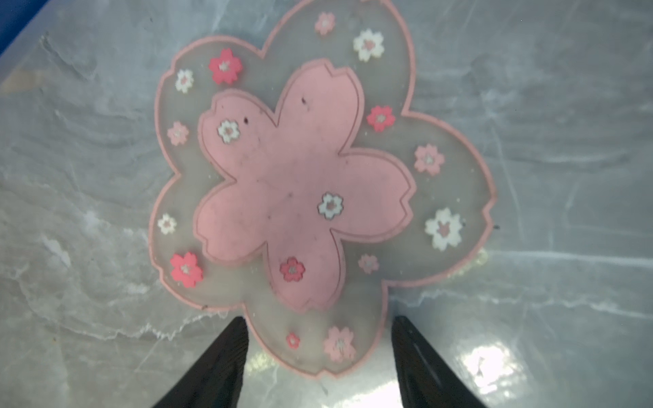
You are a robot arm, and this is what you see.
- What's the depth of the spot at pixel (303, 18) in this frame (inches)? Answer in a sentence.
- Relative to the camera, the spot at pixel (303, 18) sits at a depth of 3.9 in.
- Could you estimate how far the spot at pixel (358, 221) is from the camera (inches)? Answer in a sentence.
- The distance between the camera and the spot at pixel (358, 221) comes out to 3.9 in.
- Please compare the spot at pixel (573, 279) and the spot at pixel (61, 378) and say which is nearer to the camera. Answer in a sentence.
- Of the spot at pixel (573, 279) and the spot at pixel (61, 378), nearest the camera position is the spot at pixel (573, 279).
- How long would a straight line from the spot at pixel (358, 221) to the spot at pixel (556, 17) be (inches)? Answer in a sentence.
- The Euclidean distance from the spot at pixel (358, 221) to the spot at pixel (556, 17) measures 3.9 in.
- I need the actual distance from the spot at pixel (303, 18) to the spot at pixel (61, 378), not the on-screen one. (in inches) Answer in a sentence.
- A string stretched from the spot at pixel (303, 18) to the spot at pixel (61, 378) would measure 9.1 in.
